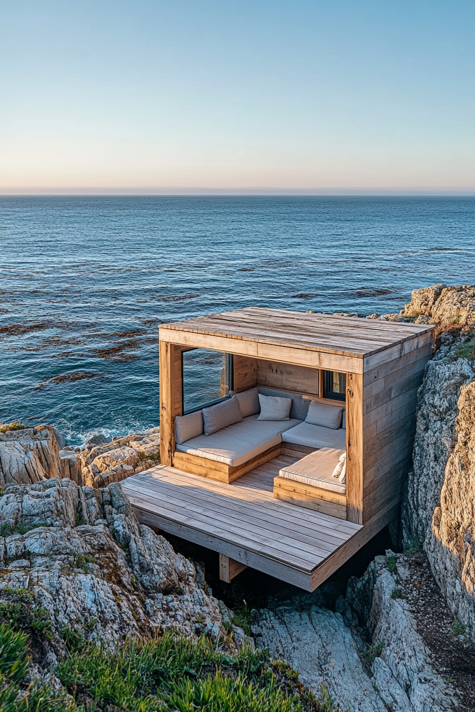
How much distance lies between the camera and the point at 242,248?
6316 centimetres

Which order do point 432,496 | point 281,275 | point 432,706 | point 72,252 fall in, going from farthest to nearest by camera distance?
point 72,252
point 281,275
point 432,496
point 432,706

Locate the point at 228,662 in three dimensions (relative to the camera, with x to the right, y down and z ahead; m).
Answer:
(-0.07, 2.54, 4.54)

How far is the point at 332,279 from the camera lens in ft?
139

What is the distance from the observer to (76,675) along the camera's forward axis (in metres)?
3.78

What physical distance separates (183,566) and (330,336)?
376 cm

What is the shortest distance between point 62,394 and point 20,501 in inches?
548

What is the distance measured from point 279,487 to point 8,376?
54.2 feet

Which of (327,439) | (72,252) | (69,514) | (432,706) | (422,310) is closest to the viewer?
(432,706)

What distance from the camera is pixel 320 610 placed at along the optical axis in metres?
7.34

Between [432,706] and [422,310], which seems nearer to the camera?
[432,706]

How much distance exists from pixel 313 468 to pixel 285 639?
2.39 metres

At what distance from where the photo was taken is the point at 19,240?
231ft

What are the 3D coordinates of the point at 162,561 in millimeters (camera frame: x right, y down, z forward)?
(-884, 2421, 6480)

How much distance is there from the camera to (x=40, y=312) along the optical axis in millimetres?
31703

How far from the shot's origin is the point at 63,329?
28.3 meters

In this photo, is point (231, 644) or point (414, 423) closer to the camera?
point (231, 644)

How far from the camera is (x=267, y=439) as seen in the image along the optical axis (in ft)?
31.2

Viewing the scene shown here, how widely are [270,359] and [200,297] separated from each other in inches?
1087

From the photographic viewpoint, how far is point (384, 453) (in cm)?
796

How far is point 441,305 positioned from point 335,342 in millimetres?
5453

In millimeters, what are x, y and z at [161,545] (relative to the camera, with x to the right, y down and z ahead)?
(-959, 2388, 6930)
